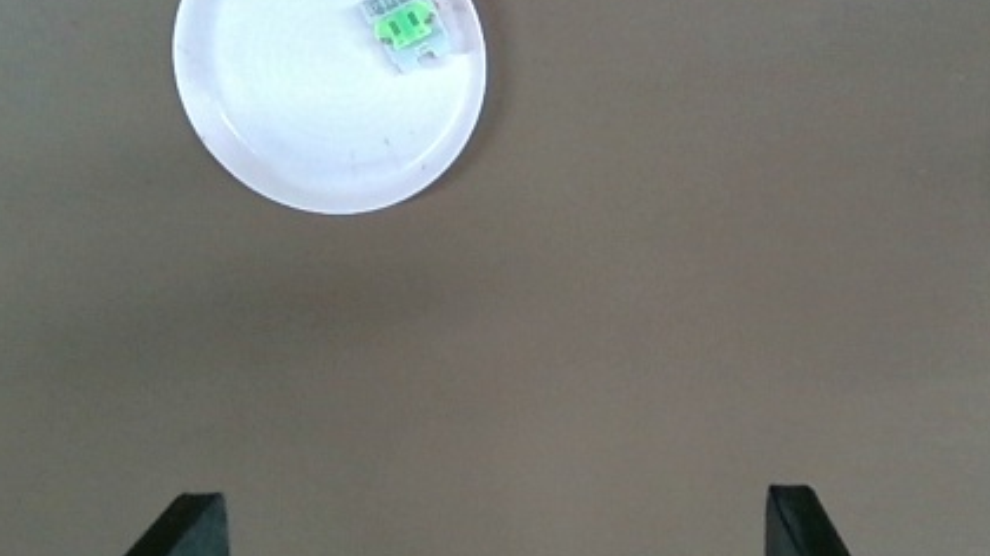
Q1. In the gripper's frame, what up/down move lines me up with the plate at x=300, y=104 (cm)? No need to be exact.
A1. up: 6 centimeters

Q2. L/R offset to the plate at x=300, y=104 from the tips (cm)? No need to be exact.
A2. left: 15 centimeters

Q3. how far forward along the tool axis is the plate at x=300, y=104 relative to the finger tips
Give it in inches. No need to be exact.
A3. 16 inches

